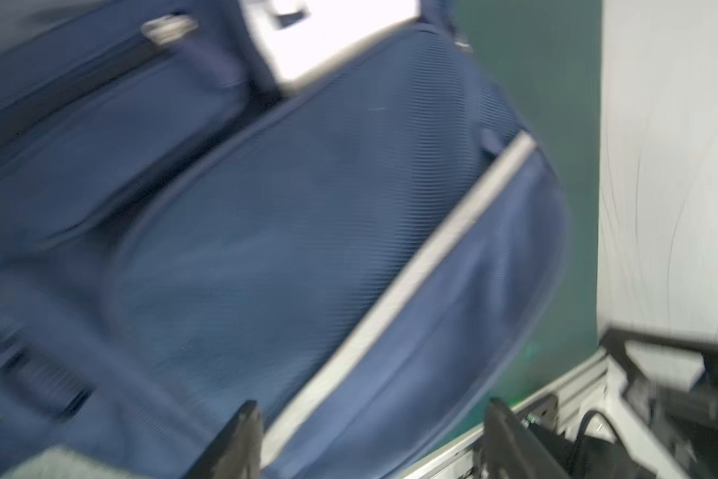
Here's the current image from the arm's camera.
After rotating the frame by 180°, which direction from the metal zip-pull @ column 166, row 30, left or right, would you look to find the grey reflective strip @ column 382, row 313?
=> Left
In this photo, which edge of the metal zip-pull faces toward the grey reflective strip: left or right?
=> Right
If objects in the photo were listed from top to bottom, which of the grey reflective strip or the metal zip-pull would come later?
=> The grey reflective strip
